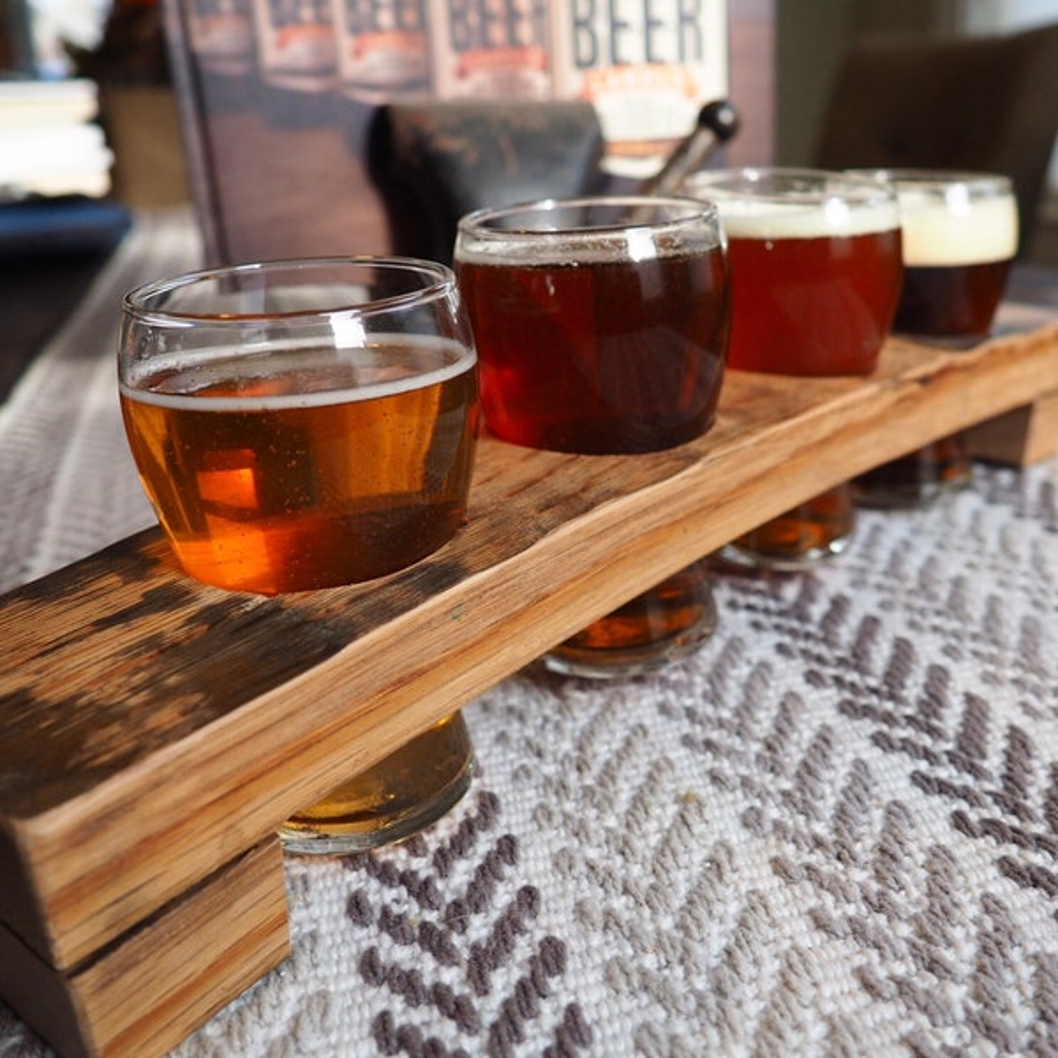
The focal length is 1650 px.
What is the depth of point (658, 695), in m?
0.37
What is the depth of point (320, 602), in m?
0.31
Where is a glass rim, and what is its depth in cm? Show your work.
Pixel: (291, 265)
Edges: (122, 300), (454, 275)
Span in pixels = sqrt((454 - 122)^2 + (300 - 275)^2) = 333 px
Physical span ≈ 6.4 cm
Depth = focal length * physical span / span in pixels = 1650 * 6.4 / 333 = 31.7 cm
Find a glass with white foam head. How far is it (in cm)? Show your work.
Pixel: (804, 312)
Edges: (804, 566), (808, 171)
Span in pixels = sqrt((808 - 804)^2 + (566 - 171)^2) = 395 px
Physical span ≈ 9.7 cm
Depth = focal length * physical span / span in pixels = 1650 * 9.7 / 395 = 40.5 cm
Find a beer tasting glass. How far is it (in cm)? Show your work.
Pixel: (309, 459)
Edges: (267, 263), (404, 834)
Span in pixels = sqrt((404 - 267)^2 + (834 - 263)^2) = 587 px
Physical span ≈ 10.9 cm
Depth = focal length * physical span / span in pixels = 1650 * 10.9 / 587 = 30.6 cm
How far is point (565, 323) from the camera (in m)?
0.35
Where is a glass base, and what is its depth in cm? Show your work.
Pixel: (388, 796)
Edges: (284, 850), (471, 748)
Span in pixels = sqrt((471 - 284)^2 + (850 - 748)^2) = 213 px
Physical span ≈ 4.2 cm
Depth = focal length * physical span / span in pixels = 1650 * 4.2 / 213 = 32.5 cm
